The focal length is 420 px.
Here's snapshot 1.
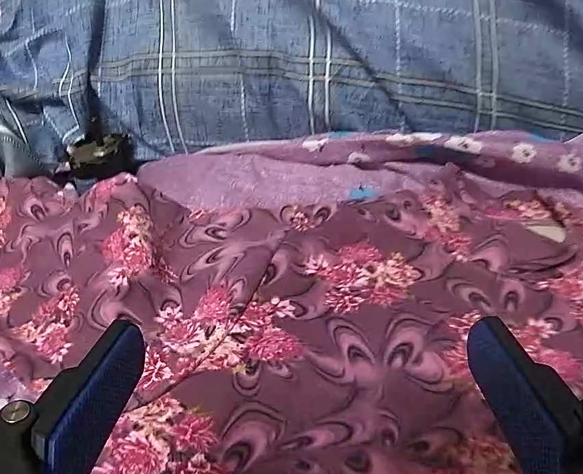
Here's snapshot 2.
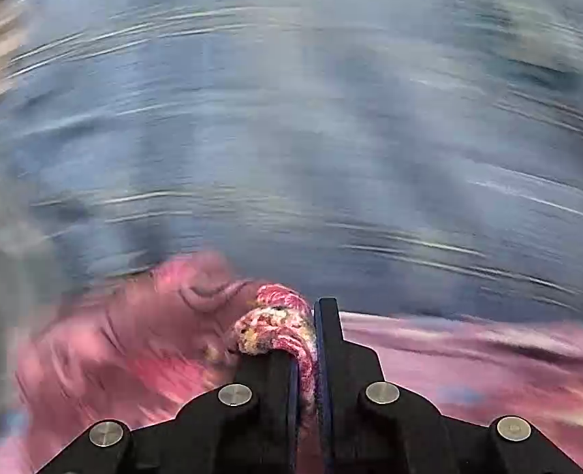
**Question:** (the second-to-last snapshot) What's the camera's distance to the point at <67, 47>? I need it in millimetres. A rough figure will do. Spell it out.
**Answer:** Three hundred seventy-six millimetres.

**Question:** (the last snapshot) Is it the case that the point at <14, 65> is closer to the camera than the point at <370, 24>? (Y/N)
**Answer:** N.

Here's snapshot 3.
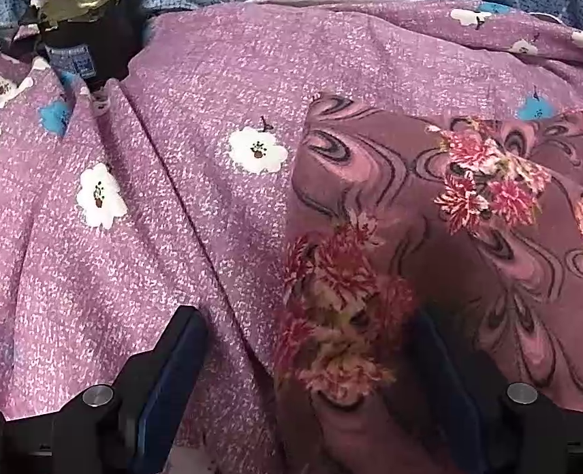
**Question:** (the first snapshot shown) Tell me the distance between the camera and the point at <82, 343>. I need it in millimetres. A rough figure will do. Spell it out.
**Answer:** Two hundred sixty-two millimetres.

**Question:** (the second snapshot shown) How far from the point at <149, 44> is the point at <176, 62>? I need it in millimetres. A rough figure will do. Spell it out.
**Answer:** Twenty-five millimetres.

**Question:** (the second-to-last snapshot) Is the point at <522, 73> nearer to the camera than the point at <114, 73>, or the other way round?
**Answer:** The point at <522, 73>.

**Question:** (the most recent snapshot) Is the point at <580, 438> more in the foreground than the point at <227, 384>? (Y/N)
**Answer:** Y.

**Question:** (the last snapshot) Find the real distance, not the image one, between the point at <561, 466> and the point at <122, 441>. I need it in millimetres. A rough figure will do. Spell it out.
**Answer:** Eighty millimetres.

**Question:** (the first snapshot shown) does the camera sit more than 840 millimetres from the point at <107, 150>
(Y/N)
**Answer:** N.

